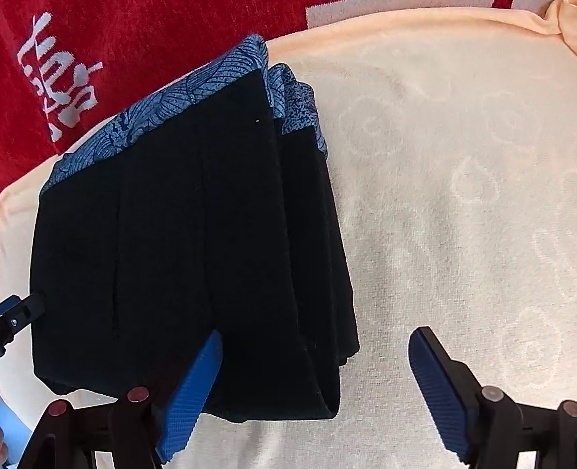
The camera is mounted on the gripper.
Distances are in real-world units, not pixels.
**Question:** how far is it the spot at pixel <530, 137> to the spot at pixel <428, 108>
**Answer:** roughly 7.6 cm

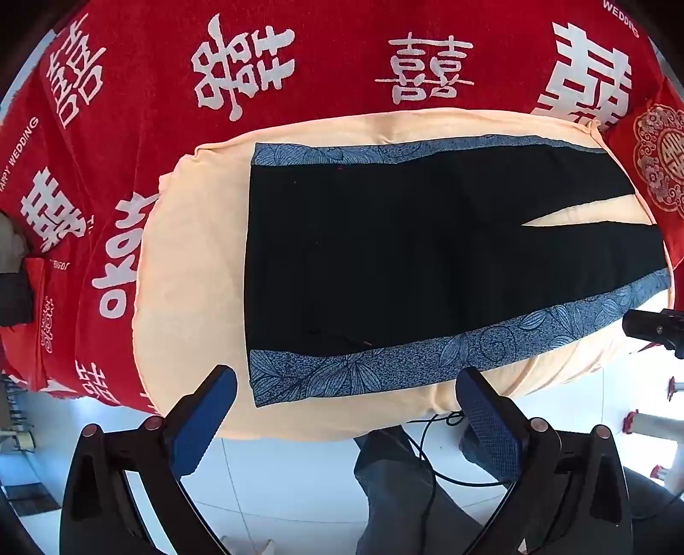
**Question:** how far is it the spot at pixel <317, 302> to the spot at pixel <319, 194>
**Answer:** roughly 16.3 cm

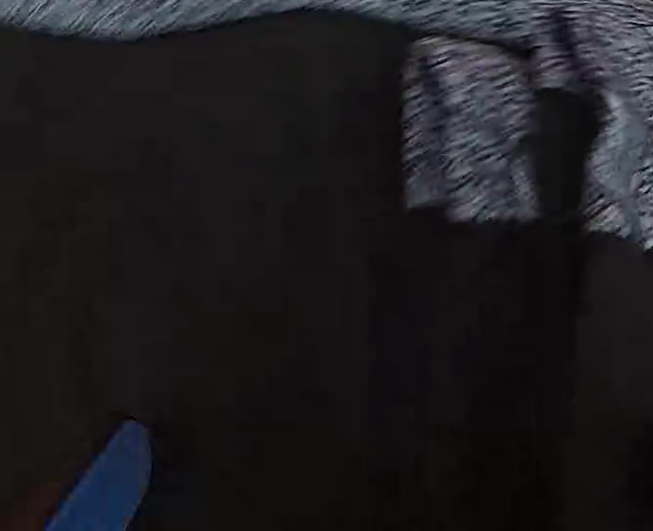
**Question:** how far is it the spot at pixel <469, 395> to the spot at pixel <506, 75>
**Answer:** roughly 8.1 cm

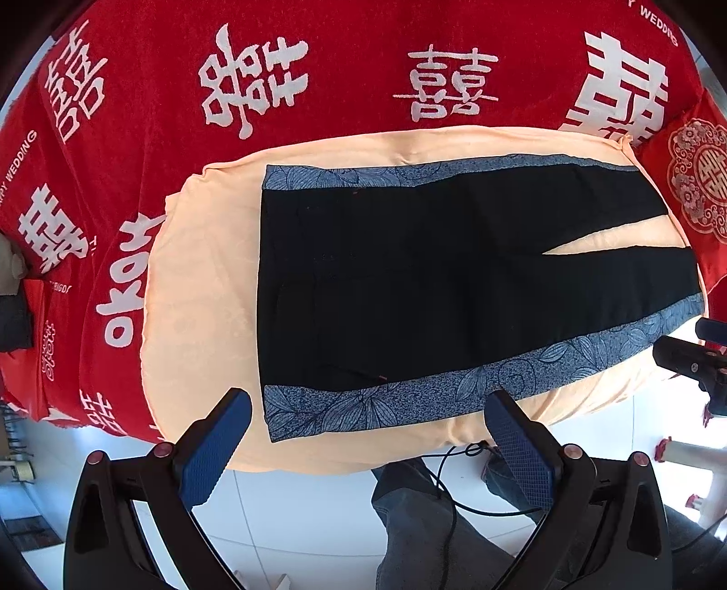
**Question:** how far is it the spot at pixel <184, 255> to the spot at pixel <438, 425>
**Answer:** roughly 49.7 cm

